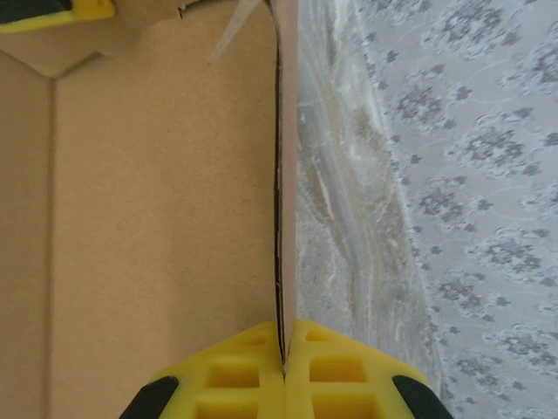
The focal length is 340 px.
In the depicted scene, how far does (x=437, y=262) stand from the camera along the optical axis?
1.384ft

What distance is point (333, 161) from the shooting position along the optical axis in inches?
13.11

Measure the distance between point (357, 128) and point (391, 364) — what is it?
31.5cm

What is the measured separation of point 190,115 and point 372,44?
0.32 metres

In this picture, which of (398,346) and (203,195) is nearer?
(203,195)

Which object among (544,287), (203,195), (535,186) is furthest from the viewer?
(544,287)

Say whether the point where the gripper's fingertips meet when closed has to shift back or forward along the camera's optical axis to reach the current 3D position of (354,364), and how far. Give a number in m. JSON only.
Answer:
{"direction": "back", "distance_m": 0.023}

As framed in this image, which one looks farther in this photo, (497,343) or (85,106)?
(497,343)

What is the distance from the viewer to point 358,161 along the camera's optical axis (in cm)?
35.5

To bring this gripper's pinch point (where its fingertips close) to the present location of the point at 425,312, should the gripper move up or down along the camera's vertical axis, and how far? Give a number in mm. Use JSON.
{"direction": "down", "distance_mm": 93}

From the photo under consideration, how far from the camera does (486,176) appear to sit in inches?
13.42

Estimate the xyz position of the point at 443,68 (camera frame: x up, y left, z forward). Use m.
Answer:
(0.139, -0.161, 0.332)

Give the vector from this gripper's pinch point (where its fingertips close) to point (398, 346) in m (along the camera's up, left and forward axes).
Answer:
(-0.123, -0.136, 0.299)

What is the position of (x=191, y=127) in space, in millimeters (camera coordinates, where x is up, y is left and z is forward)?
(32, 34, 131)

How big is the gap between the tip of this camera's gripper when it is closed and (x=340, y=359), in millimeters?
25

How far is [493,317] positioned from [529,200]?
0.15 meters

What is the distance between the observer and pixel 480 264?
38.0 centimetres

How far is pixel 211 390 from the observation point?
6.1cm

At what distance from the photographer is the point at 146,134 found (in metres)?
0.14

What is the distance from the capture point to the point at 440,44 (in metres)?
0.33

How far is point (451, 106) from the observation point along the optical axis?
13.41 inches

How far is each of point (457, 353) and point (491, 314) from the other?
0.09 meters

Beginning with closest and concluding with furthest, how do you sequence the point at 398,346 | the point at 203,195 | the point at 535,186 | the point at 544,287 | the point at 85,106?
the point at 203,195, the point at 85,106, the point at 535,186, the point at 544,287, the point at 398,346

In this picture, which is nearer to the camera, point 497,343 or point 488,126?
point 488,126

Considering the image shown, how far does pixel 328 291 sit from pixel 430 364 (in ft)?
0.71

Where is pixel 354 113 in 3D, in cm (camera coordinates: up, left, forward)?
(10.0, -7.7, 35.2)

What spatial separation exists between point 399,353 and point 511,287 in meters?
0.14
